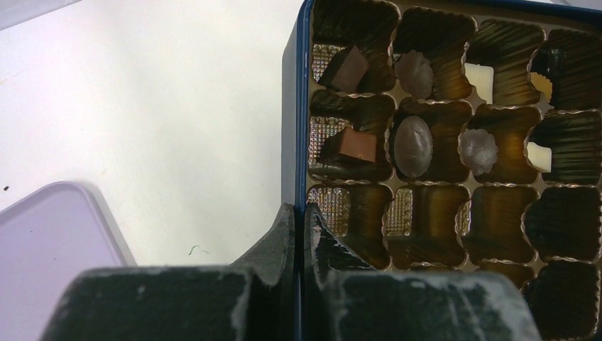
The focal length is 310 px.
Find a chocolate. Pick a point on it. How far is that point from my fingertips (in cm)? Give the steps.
Where the fingertips would meet: pixel (301, 210), depth ≈ 14.9 cm
Chocolate: pixel (348, 67), depth ≈ 16.2 cm
Ahead = object depth - fingertip depth = 16.2 - 14.9 = 1.3 cm
Right of the fingertips ≈ 2.4 cm
Down from the fingertips ≈ -7.4 cm
Straight-line distance = sqrt(ahead^2 + right^2 + down^2) = sqrt(1.3^2 + 2.4^2 + (-7.4)^2) = 7.9 cm
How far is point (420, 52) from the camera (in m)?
0.177
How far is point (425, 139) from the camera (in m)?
0.172
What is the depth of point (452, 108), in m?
0.169
